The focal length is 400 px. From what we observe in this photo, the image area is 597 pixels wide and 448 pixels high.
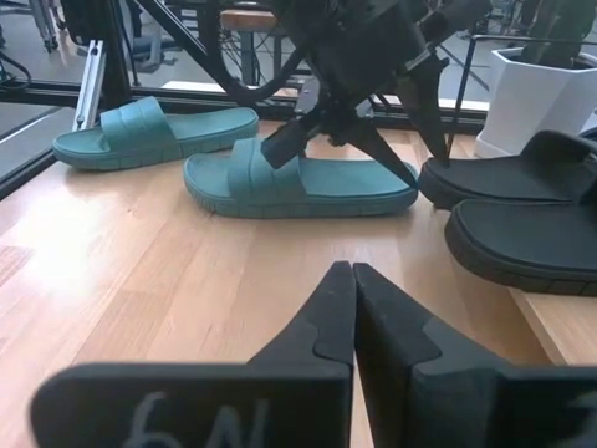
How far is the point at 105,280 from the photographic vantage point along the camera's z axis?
0.343 m

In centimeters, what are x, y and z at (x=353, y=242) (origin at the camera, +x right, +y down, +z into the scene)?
(5.4, 1.8, 39.7)

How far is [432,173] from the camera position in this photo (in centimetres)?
36.3

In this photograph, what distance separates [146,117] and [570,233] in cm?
46.0

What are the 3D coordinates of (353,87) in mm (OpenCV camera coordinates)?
(37, -91, 271)

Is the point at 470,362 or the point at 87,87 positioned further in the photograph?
the point at 87,87

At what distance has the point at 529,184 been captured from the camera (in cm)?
35.3

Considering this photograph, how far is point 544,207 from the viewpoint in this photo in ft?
1.065

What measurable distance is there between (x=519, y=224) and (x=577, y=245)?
4.2 cm

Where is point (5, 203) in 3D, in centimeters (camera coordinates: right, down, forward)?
(-30.6, -2.1, 43.6)

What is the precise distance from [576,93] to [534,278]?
32.1 centimetres

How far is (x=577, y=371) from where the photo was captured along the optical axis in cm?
3.6

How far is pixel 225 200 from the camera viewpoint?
0.415 metres

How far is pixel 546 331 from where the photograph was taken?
25.4 cm

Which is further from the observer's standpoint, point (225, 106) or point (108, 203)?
point (225, 106)

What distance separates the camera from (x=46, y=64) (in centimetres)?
321.3

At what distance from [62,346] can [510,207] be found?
349 mm

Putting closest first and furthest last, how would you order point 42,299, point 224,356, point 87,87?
point 224,356 < point 42,299 < point 87,87

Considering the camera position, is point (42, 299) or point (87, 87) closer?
point (42, 299)

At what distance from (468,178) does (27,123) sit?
301.7 cm

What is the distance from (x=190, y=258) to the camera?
369 mm

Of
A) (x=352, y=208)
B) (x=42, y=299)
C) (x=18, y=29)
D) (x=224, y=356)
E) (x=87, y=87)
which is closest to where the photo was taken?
(x=224, y=356)

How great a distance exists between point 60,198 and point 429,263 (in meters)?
0.391
